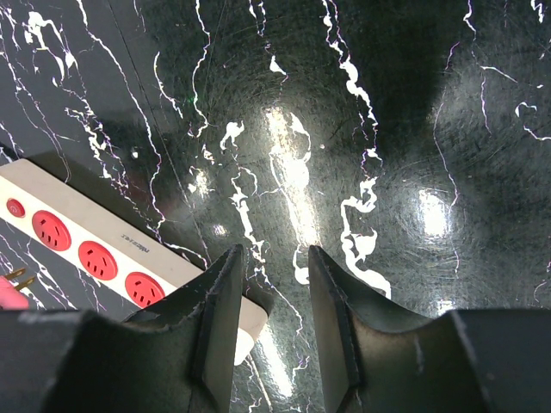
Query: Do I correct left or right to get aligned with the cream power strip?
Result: left
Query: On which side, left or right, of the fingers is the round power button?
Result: left
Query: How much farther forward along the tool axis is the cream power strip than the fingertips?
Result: 0.088 metres
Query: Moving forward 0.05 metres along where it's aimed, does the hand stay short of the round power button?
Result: yes
